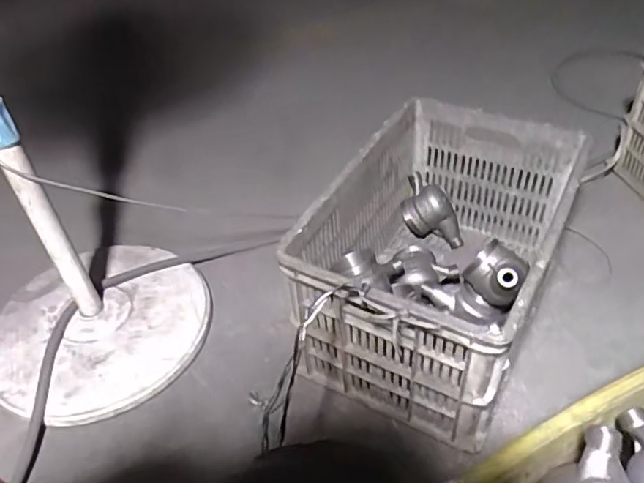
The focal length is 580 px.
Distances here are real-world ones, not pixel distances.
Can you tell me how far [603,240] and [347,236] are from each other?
534mm

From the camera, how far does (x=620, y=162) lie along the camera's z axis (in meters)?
1.17

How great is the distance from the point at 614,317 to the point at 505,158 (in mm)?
316

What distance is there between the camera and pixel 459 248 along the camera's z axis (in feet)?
3.54

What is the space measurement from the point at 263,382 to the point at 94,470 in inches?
10.87

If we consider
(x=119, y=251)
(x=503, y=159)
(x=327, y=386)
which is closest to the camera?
(x=327, y=386)

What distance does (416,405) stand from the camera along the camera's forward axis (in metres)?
0.83

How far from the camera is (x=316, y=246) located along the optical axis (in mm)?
836

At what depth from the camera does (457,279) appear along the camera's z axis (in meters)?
0.96

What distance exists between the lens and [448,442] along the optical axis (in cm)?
82.3

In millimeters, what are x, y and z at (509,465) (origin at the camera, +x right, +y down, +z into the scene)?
(159, 189, 488)

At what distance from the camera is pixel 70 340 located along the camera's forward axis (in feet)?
3.06

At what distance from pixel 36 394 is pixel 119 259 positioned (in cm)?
30.6

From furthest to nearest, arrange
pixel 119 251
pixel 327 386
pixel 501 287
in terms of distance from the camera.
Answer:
pixel 119 251, pixel 327 386, pixel 501 287

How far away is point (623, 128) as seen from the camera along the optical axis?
1.16 metres

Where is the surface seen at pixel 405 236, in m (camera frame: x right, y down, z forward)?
(0.162, -0.011, 1.122)

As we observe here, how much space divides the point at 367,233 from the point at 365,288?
310 millimetres

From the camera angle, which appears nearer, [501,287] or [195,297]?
[501,287]

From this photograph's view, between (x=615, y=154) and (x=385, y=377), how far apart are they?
725mm

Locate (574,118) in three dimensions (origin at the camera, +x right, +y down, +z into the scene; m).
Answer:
(0.535, -0.259, 1.224)

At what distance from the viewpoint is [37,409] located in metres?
0.88

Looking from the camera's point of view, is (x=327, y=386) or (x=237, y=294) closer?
(x=327, y=386)

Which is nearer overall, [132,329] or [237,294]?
[132,329]
